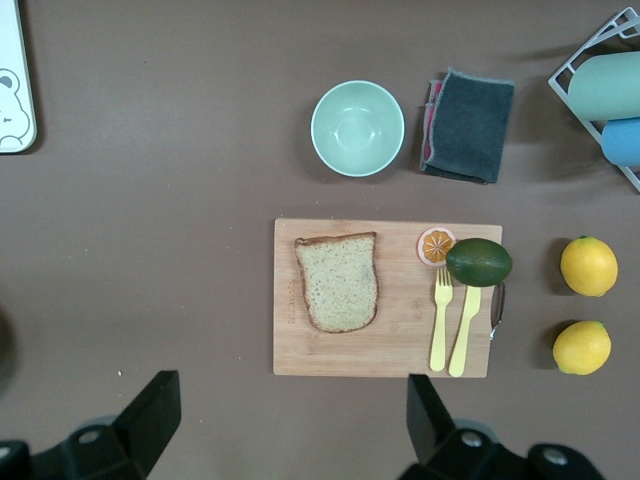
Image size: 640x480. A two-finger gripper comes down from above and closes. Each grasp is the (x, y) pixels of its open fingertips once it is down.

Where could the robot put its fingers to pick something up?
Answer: [[472, 291], [480, 230]]

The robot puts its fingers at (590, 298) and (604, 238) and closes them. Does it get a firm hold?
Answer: Yes

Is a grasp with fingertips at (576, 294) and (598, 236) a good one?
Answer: Yes

